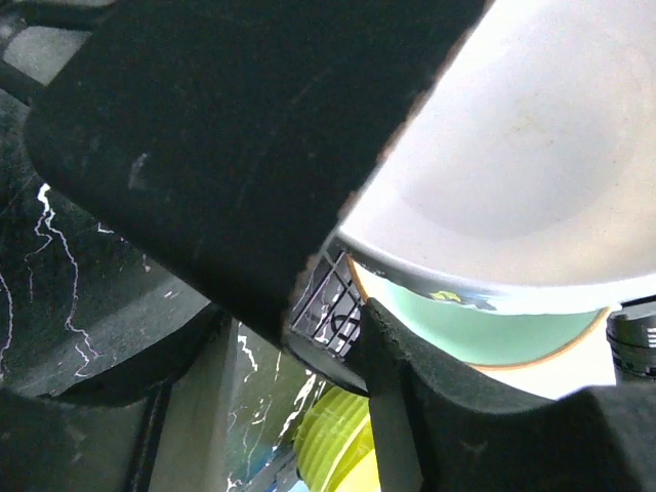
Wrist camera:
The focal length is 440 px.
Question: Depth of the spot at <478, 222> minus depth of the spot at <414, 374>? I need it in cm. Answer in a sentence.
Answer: Along the optical axis, the spot at <478, 222> is offset behind the spot at <414, 374> by 3.6 cm.

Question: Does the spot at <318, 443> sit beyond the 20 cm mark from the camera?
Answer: yes

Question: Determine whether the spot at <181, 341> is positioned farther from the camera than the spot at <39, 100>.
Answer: yes

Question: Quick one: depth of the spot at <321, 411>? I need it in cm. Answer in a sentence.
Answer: The spot at <321, 411> has a depth from the camera of 39.9 cm.

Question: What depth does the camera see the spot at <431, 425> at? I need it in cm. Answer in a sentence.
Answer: The depth of the spot at <431, 425> is 6.8 cm.

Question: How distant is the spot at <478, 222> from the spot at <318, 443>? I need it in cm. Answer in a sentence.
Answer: The real-world distance between the spot at <318, 443> and the spot at <478, 222> is approximately 32.2 cm.

